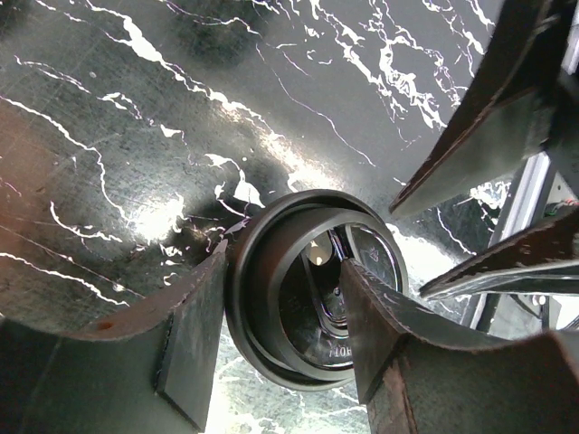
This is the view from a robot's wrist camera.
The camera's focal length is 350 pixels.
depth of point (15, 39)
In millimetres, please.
180

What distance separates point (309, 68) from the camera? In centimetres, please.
26.4

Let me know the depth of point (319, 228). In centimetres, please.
13.7

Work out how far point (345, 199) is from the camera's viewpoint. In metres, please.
0.160

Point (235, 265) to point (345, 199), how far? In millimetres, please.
58

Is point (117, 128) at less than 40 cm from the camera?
Yes

